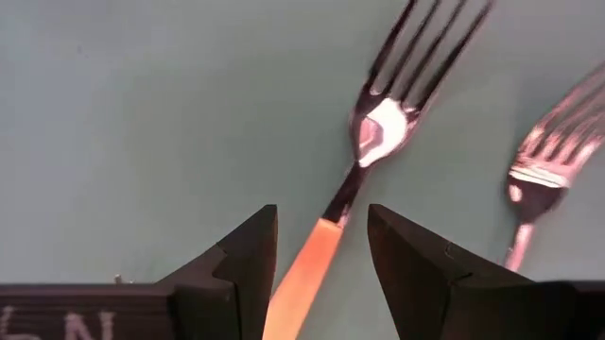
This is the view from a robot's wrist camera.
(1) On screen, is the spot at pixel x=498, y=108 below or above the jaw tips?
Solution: above
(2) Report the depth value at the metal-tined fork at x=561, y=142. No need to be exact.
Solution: about 11 centimetres
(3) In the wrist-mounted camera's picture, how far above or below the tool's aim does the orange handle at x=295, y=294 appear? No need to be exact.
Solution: 5 centimetres down
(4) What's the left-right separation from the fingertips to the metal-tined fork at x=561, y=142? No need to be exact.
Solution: 9 centimetres right
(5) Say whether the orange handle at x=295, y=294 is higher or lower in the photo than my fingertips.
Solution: lower
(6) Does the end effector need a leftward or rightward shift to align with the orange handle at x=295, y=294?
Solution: left
